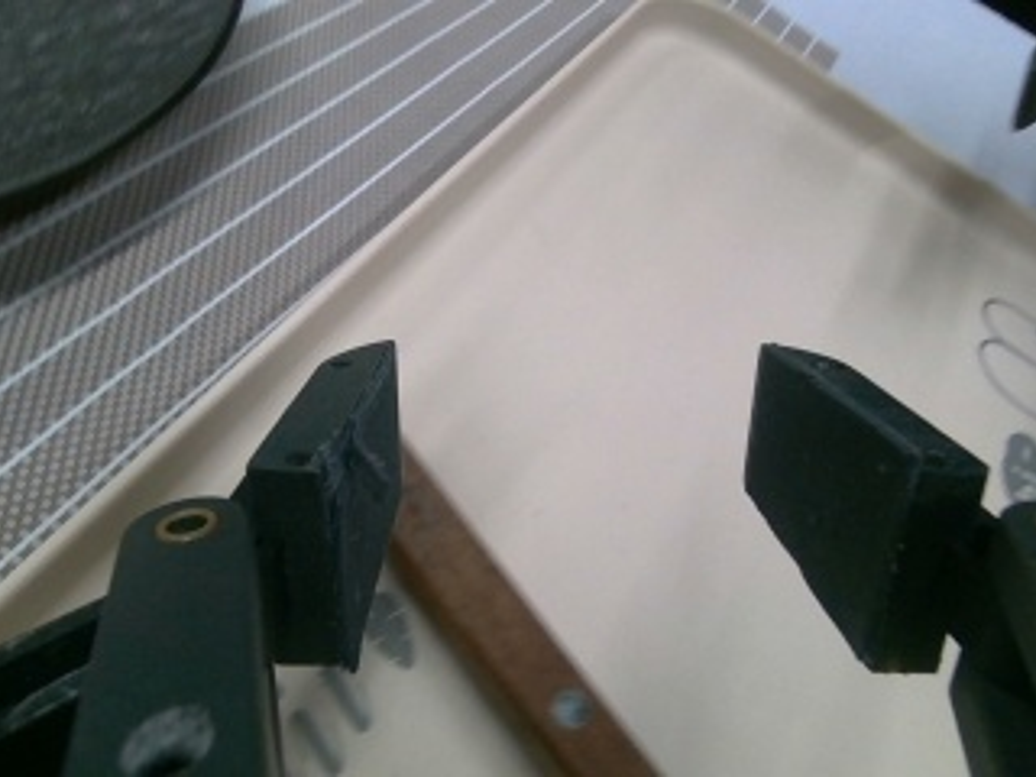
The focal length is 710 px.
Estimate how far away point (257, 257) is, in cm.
16.3
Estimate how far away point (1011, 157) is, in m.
0.306
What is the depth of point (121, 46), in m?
0.160
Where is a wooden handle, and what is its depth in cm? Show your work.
Location: (500, 658)
Endpoints: (467, 659), (531, 610)
Apparent size = √((531 - 467)² + (659 - 610)²) = 81 px
Physical size ≈ 1.4 cm
Depth = focal length × physical size / apparent size = 710 × 1.4 / 81 = 12.3 cm
